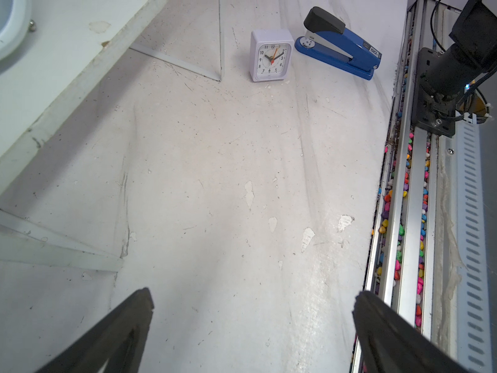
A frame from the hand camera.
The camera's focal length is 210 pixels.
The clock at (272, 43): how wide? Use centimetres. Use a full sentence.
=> The estimated width of the clock at (272, 43) is 6.3cm.
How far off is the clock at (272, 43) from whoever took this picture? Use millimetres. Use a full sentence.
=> The clock at (272, 43) has a depth from the camera of 302mm.
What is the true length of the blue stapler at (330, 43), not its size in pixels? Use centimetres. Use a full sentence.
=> Taking its longest dimension, the blue stapler at (330, 43) measures about 13.7cm.
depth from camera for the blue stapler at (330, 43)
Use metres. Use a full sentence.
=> The distance between the lens and the blue stapler at (330, 43) is 0.375m.
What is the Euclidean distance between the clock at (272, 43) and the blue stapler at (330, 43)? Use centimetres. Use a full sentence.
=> The distance separating the clock at (272, 43) and the blue stapler at (330, 43) is roughly 14.0cm.
